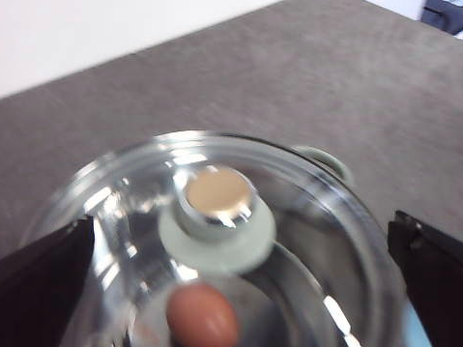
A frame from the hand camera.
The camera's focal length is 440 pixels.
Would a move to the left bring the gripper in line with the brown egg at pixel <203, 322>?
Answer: Yes
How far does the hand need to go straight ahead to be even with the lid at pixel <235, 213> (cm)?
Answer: Roughly 10.7 centimeters
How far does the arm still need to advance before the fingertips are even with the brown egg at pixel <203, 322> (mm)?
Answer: Roughly 134 millimeters
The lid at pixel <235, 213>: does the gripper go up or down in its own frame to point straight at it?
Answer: Down
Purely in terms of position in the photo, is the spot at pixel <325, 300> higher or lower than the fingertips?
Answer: Lower
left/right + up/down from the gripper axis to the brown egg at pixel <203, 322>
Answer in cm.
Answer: Left 2.9 centimeters / down 16.2 centimeters
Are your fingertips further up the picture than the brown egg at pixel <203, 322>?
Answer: Yes
